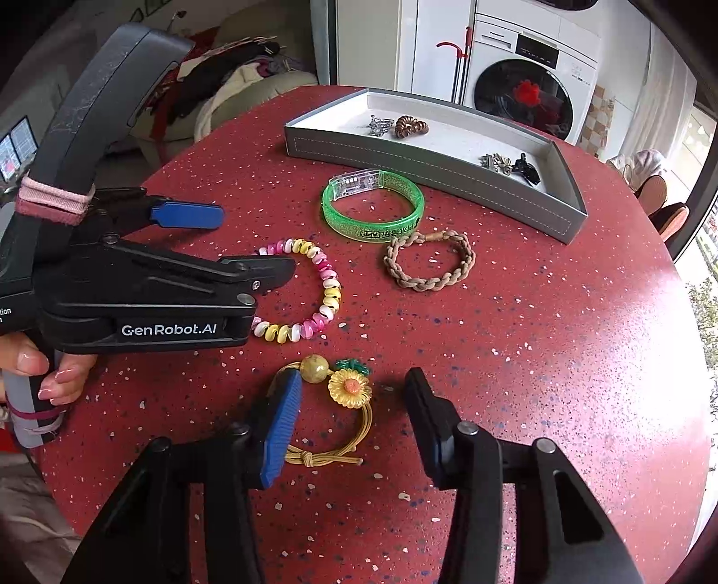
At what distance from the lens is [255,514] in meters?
0.091

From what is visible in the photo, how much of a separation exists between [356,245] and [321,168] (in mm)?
112

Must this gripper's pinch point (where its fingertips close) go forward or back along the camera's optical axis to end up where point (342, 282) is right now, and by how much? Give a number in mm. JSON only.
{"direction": "forward", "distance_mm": 30}

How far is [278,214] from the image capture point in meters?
0.197

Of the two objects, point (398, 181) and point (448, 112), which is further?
point (448, 112)

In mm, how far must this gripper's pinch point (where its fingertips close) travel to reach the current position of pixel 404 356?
28

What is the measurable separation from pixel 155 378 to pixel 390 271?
152 millimetres

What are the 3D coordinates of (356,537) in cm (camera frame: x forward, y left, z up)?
(8.7, -0.2, -9.8)

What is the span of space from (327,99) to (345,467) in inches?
20.73

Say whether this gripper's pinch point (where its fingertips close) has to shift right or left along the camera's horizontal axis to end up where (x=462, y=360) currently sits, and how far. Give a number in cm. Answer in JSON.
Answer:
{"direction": "right", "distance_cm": 5.6}

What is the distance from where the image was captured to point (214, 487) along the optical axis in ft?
0.166

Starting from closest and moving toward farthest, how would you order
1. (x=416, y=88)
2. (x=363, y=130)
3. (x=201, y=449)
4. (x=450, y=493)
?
(x=201, y=449)
(x=450, y=493)
(x=363, y=130)
(x=416, y=88)

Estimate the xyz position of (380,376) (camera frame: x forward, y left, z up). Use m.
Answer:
(0.129, -0.014, -0.033)

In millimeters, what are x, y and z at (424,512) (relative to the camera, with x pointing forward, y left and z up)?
(92, -32, -89)

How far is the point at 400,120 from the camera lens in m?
0.266

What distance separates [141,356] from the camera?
13.2 centimetres

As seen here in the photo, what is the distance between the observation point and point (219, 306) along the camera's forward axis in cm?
9.2

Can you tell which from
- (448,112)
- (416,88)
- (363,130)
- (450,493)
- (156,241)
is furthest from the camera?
(416,88)

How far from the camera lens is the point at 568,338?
13.5 centimetres

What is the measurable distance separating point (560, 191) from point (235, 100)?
1.089m

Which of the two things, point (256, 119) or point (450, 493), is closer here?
point (450, 493)

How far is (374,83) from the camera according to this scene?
0.850 metres

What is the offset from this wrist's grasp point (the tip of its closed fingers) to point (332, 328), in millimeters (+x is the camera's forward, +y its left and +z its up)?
(14, 11, 25)

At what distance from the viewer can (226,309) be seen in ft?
0.309

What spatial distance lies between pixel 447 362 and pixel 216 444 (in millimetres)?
110

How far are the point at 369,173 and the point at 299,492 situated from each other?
8.46 inches

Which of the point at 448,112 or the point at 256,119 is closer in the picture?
the point at 448,112
